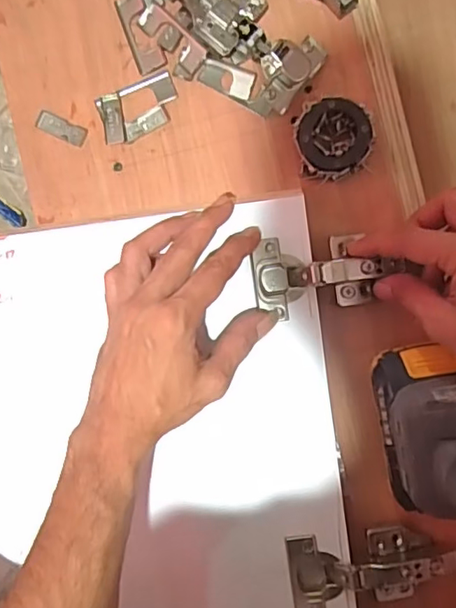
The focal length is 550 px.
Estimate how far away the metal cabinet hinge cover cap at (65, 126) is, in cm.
43.6
